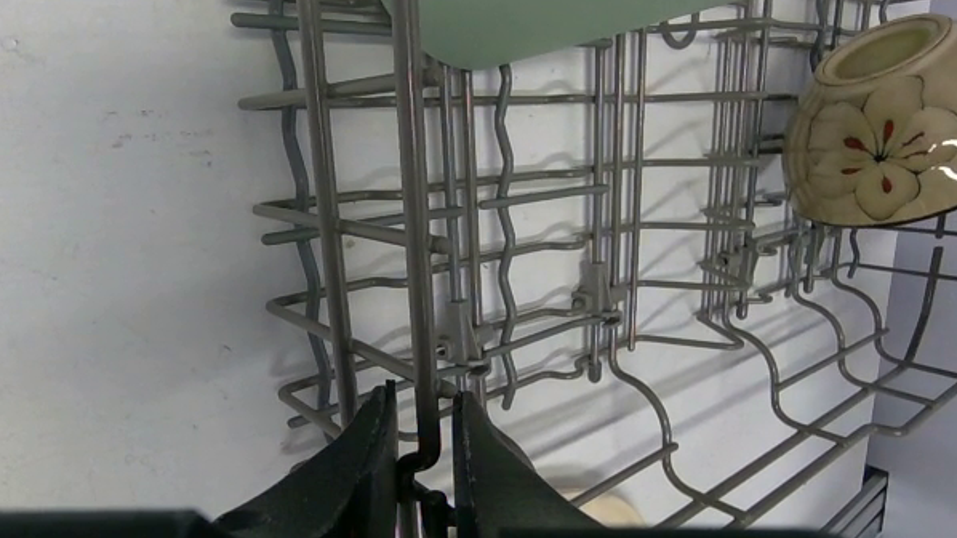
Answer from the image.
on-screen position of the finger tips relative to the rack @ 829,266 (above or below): below
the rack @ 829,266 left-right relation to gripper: right
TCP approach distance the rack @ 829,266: 0.238 metres
